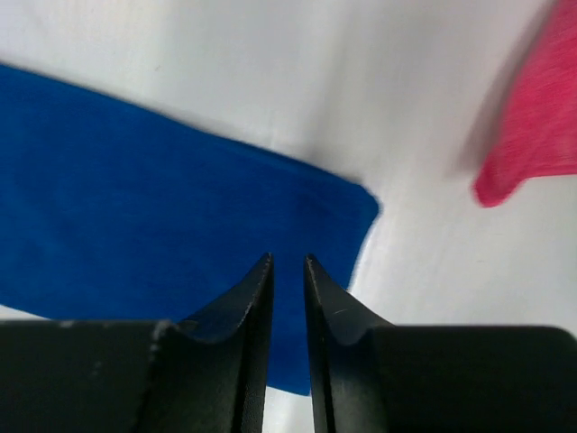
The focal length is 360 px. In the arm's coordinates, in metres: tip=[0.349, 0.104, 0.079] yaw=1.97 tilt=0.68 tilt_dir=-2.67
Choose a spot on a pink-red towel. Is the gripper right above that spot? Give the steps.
Pink-red towel: at (534, 122)
Spot straight below the gripper: (299, 223)
Offset right in the picture ≈ 0.109 m
Offset up in the picture ≈ 0.054 m
Picture right, in the arm's axes = (cos(yaw), sin(yaw)) = (cos(1.97), sin(1.97)) = (-0.389, 0.921)
Picture up, in the arm's axes = (-sin(yaw), cos(yaw)) = (-0.921, -0.389)
Move = offset right × picture right + offset up × picture up = 0.109 × (-0.389, 0.921) + 0.054 × (-0.921, -0.389) = (-0.092, 0.079) m
Target = tip + move = (0.349, 0.104) + (-0.092, 0.079) = (0.257, 0.183) m
Distance to move = √((-0.092)² + 0.079²) = 0.121 m
Lined up (within 0.02 m)? 0.121 ≥ 0.02, so no
